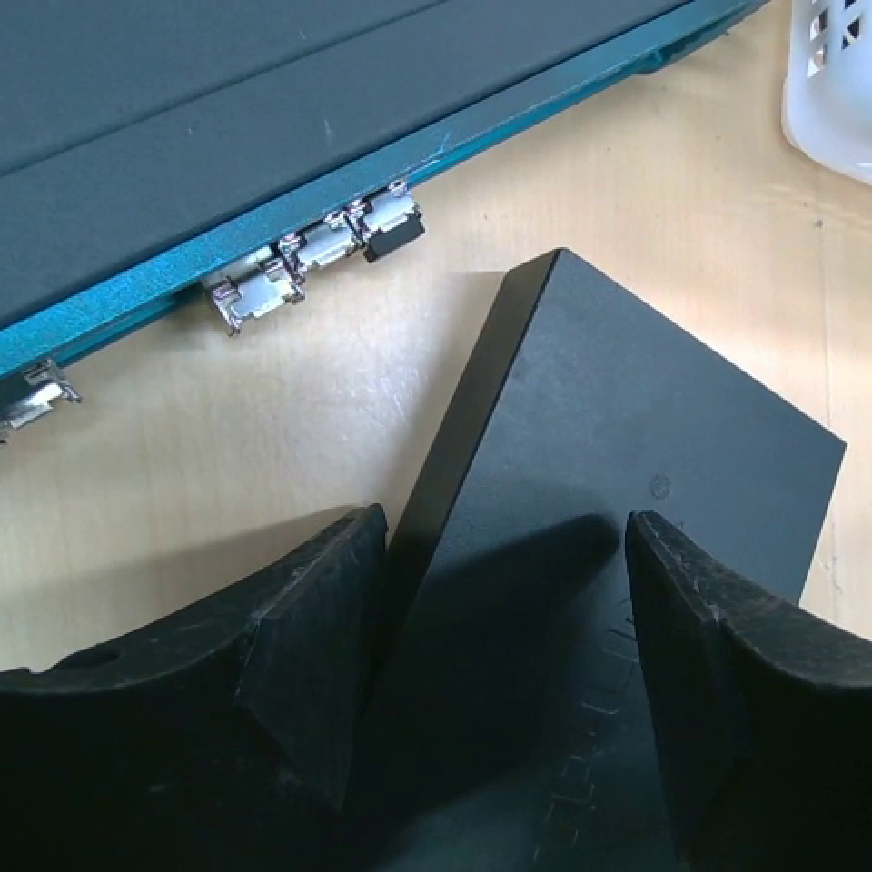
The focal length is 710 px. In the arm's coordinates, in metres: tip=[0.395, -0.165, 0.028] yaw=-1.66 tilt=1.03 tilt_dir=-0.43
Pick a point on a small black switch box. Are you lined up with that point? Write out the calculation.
Small black switch box: at (631, 464)
Spot straight below the gripper: (507, 523)
Error right in the image ≈ 0.025 m
Error up in the image ≈ 0.012 m
Image right, in the arm's axes = (cos(yaw), sin(yaw)) = (cos(-1.66), sin(-1.66)) = (-0.089, -0.996)
Image up, in the arm's axes = (-sin(yaw), cos(yaw)) = (0.996, -0.089)
Move = error right · image right + error up · image up = 0.025 · (-0.089, -0.996) + 0.012 · (0.996, -0.089) = (0.010, -0.026) m
Target = tip + move = (0.395, -0.165) + (0.010, -0.026) = (0.405, -0.191) m
Distance to move = √(0.010² + (-0.026)²) = 0.028 m
Lined up (within 0.02 m)? 0.028 ≥ 0.02, so no
